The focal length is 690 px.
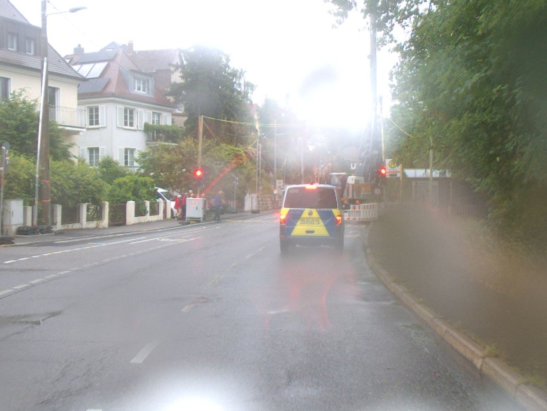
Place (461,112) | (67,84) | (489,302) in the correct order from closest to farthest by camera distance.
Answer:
(489,302) < (461,112) < (67,84)

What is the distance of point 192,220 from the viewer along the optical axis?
41.2m

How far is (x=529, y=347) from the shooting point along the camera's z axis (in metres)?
6.77

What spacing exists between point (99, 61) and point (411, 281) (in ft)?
162

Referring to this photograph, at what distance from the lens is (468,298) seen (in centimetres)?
1013

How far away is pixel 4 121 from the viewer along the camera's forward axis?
103ft

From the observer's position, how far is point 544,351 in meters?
6.55

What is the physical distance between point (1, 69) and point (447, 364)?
3525 cm

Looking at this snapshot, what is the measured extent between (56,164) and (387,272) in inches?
719

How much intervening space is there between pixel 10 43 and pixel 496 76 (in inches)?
1361

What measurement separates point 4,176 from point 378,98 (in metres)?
56.4

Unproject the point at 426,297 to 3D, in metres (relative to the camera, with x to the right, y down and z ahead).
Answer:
(2.19, 1.25, 9.97)

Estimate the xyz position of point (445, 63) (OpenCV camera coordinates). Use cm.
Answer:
(334, -264, 1353)

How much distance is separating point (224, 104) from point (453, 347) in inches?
2334

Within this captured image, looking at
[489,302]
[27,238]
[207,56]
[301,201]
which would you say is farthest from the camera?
[207,56]

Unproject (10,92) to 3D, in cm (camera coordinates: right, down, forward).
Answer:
(-1442, -589, 3768)

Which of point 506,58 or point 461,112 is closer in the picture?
point 506,58

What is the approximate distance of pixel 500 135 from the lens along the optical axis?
13.5m

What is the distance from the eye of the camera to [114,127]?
173 ft

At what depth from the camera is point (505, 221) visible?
52.6ft

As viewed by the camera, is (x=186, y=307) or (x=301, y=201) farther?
(x=301, y=201)

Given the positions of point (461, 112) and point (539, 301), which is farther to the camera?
point (461, 112)

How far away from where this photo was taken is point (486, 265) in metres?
12.0
